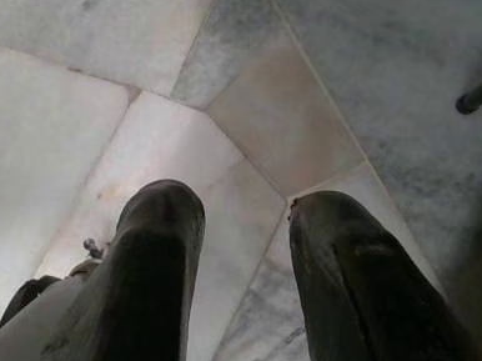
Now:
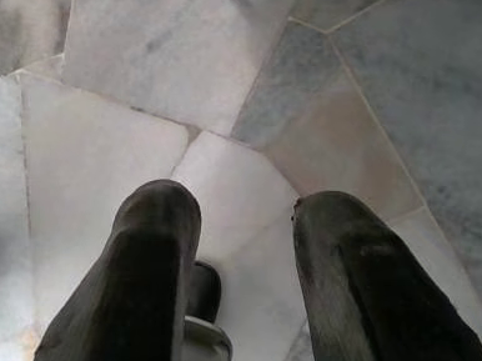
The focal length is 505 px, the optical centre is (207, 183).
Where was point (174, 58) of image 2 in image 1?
[111, 16]
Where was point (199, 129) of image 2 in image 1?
[139, 89]
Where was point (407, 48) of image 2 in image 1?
[347, 3]
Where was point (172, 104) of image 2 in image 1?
[111, 64]
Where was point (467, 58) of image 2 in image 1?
[406, 13]
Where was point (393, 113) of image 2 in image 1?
[334, 69]
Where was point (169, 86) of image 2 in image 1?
[107, 46]
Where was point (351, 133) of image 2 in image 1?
[293, 90]
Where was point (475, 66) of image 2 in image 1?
[413, 21]
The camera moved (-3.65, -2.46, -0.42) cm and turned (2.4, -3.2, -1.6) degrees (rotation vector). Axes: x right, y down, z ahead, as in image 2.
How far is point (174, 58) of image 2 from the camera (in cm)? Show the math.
In image 1: (111, 16)
Lens distortion: small
With the camera's turn undone = (111, 16) rotated by (-2.4, 3.2, 1.6) degrees = (145, 38)
Disparity in x = 145 - 174 = -29 px
Pixels from centre = 145 - 207 = -62 px
Depth = (focal length * move right - pixels from centre * move ahead) / disparity = (505 * (-3.65) - (-62) * (-0.42)) / (-29) = (-1843.25 - 26.04) / (-29) = -1869.29 / (-29) = 64.5 cm
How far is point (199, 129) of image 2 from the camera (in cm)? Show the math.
In image 1: (139, 89)
Lens distortion: small
With the camera's turn undone = (139, 89) rotated by (-2.4, 3.2, 1.6) degrees = (170, 110)
Disparity in x = 170 - 199 = -29 px
Pixels from centre = 170 - 207 = -37 px
Depth = (focal length * move right - pixels from centre * move ahead) / disparity = (505 * (-3.65) - (-37) * (-0.42)) / (-29) = (-1843.25 - 15.54) / (-29) = -1858.79 / (-29) = 64.1 cm
